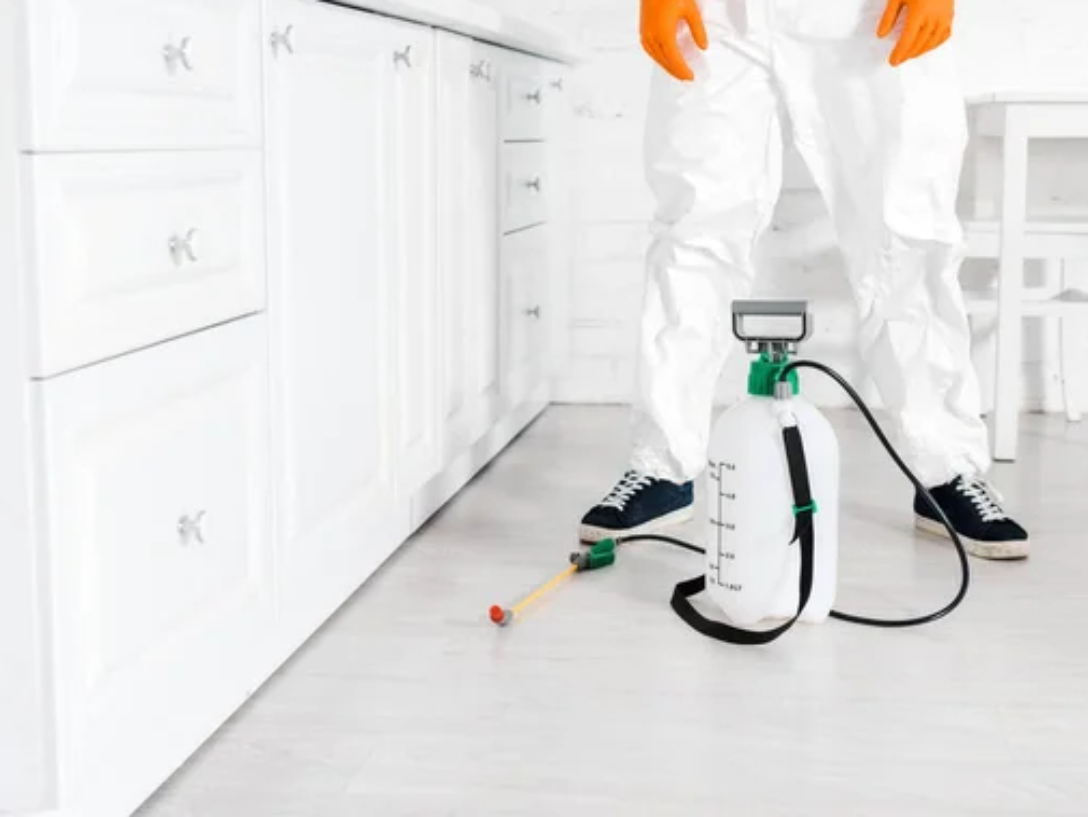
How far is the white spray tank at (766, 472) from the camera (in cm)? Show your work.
Opposite edges: (804, 303), (734, 644)
Physical size ≈ 39.2 cm
Size in the image = sqrt((804 - 734)^2 + (644 - 303)^2) = 348 px
Focal length ≈ 1550 px
Distance from the camera = focal length * physical size / size in the image = 1550 * 39.2 / 348 = 174.6 cm
